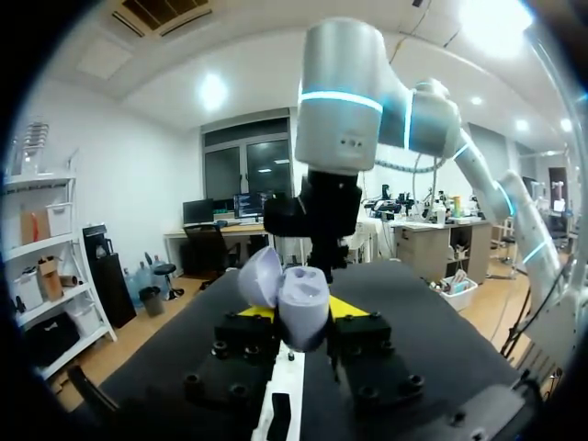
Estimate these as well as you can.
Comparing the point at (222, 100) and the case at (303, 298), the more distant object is the point at (222, 100).
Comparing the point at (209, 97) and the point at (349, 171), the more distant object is the point at (209, 97).
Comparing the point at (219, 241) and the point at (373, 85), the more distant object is the point at (219, 241).
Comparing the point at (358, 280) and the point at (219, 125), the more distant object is the point at (219, 125).
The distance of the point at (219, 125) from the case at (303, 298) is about 3593 mm.
